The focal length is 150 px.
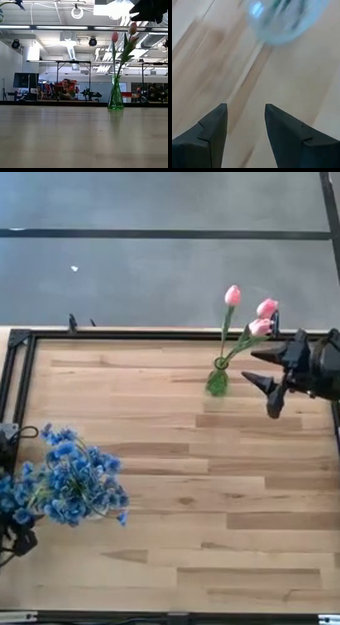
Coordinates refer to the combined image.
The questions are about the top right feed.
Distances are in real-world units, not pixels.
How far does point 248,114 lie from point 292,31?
11.7cm

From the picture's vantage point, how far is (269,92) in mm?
177

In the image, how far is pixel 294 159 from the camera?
0.228 feet

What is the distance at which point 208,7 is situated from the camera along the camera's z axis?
0.18m

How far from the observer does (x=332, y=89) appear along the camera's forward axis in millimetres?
191

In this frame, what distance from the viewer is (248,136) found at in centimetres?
16.3

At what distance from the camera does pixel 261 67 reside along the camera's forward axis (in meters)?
0.18

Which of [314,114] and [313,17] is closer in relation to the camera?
[314,114]

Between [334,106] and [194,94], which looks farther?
[334,106]

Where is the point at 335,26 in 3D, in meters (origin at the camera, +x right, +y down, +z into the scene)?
(0.100, -0.073, 0.210)

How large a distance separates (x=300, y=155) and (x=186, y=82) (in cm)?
13.9

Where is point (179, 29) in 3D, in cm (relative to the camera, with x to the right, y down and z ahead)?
(-9.2, -6.6, 17.1)

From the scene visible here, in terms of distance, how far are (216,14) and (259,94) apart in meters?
0.11

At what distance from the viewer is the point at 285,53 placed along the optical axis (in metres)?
0.19

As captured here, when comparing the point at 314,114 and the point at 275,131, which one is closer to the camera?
the point at 275,131

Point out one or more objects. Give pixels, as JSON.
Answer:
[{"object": "blurred glass vase", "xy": [284, 18]}]

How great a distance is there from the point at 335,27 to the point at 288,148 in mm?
190

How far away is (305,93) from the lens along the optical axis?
18.4cm
